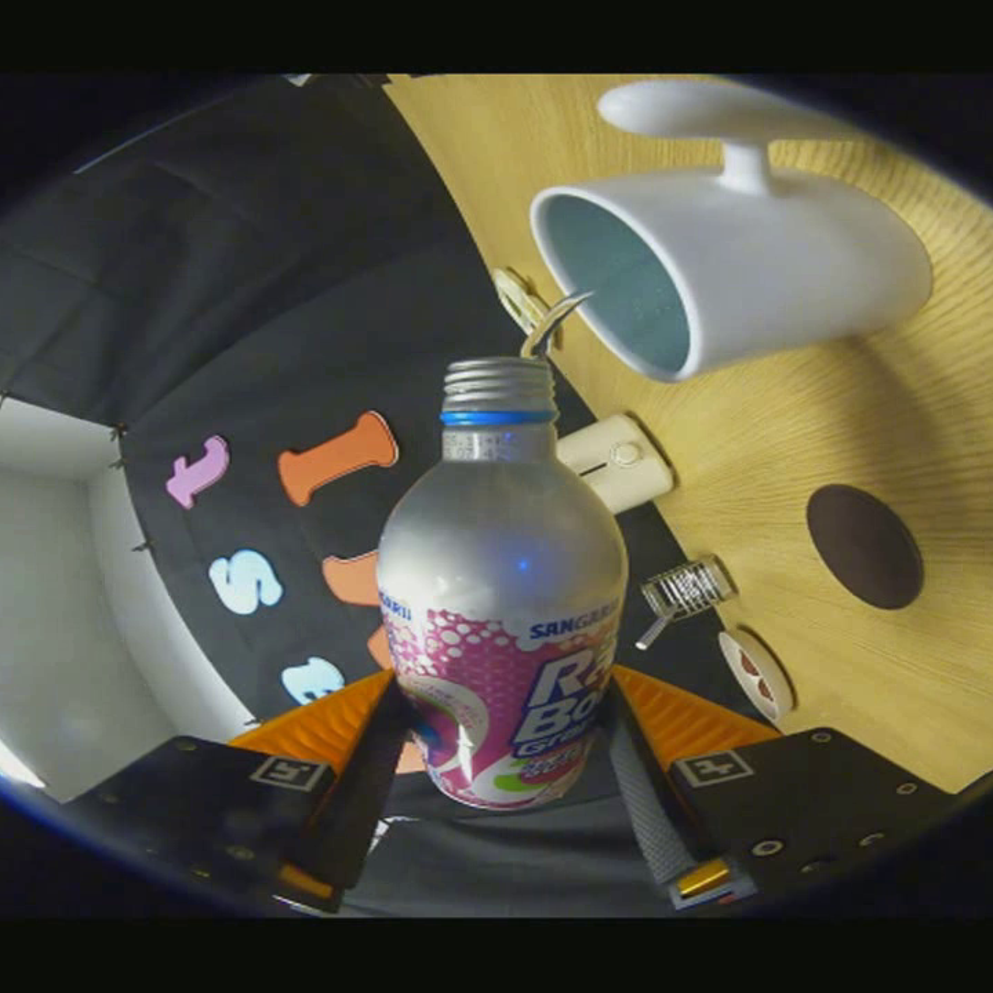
For the dark brown round coaster @ [866, 546] to get to the bottle, it must be dragged across the image to the left.
If the bottle were picked up and set down at the white mug, it would have traveled across the image to the right.
the dark brown round coaster @ [866, 546] is the destination; in depth from the camera, the bottle goes farther
In this shot, the vertical image direction of the dark brown round coaster @ [866, 546] with respect to the white mug is down.
